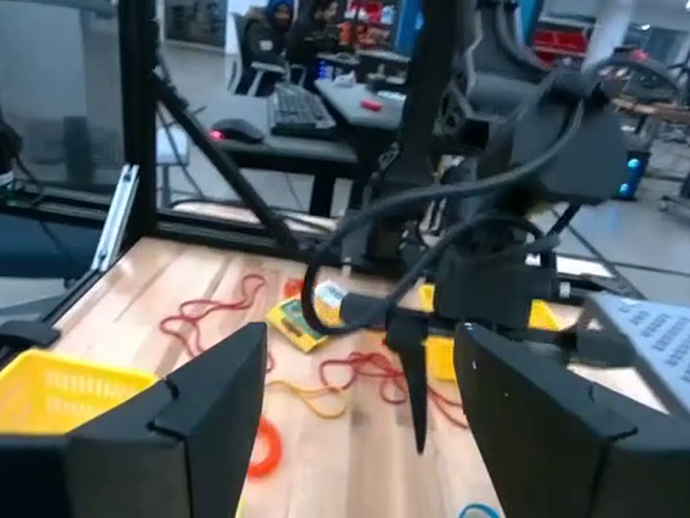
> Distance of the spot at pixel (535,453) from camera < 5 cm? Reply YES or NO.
NO.
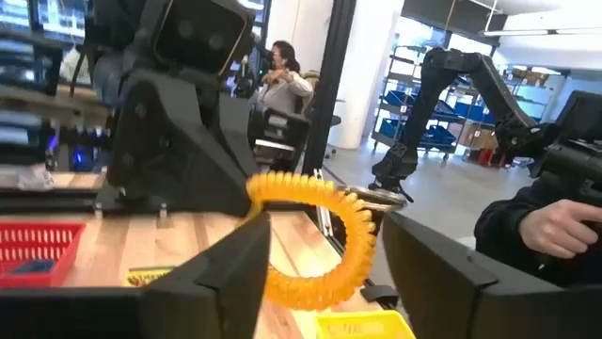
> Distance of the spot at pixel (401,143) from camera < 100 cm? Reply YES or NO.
YES.
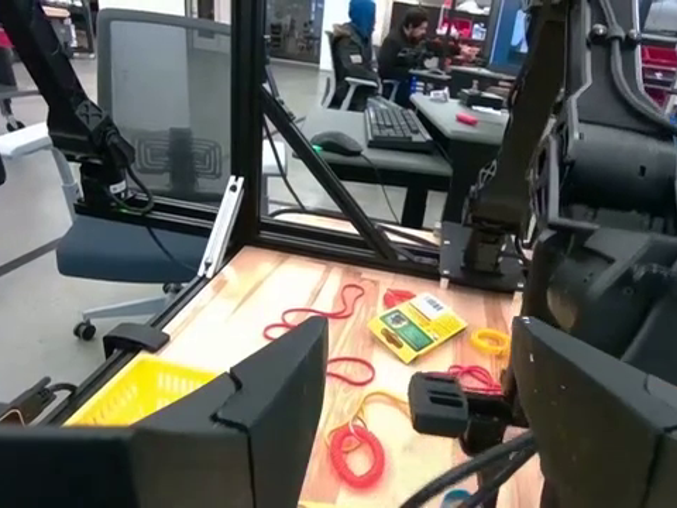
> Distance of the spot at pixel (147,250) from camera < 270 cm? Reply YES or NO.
YES.
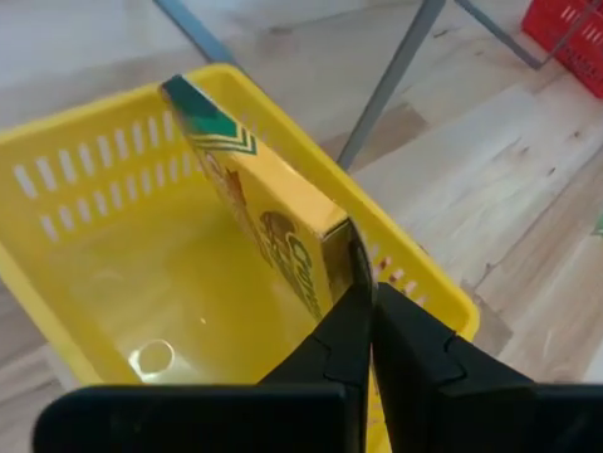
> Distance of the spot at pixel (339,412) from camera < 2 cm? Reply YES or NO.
NO.
